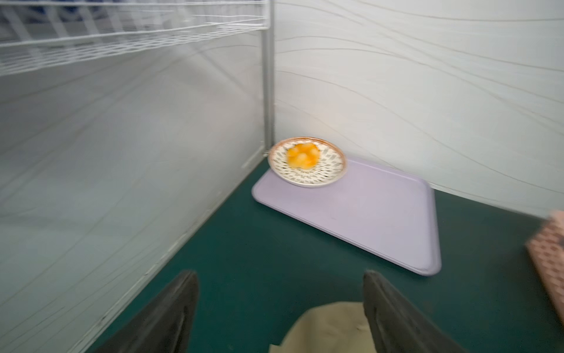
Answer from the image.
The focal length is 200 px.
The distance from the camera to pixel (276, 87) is 57.3 centimetres.
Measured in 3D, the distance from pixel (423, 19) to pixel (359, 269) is 44.7 centimetres.
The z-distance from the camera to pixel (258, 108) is 54.5 centimetres.
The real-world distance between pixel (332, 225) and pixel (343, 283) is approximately 10.7 centimetres.
